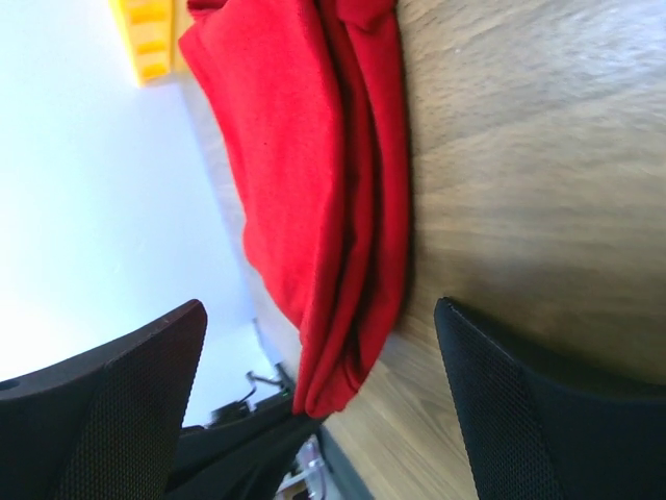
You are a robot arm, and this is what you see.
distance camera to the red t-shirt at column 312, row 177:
0.16 metres.
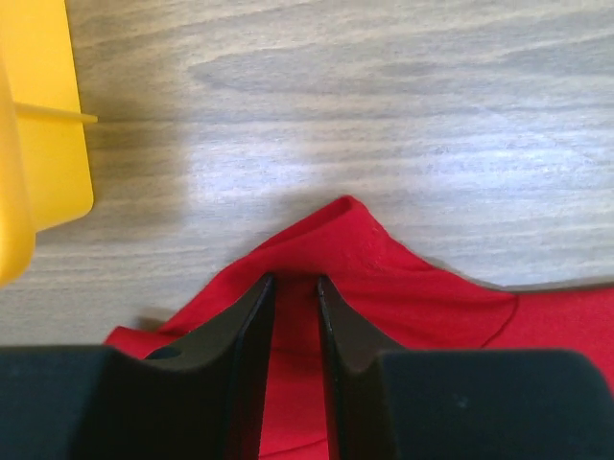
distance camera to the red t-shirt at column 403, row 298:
0.15 metres.
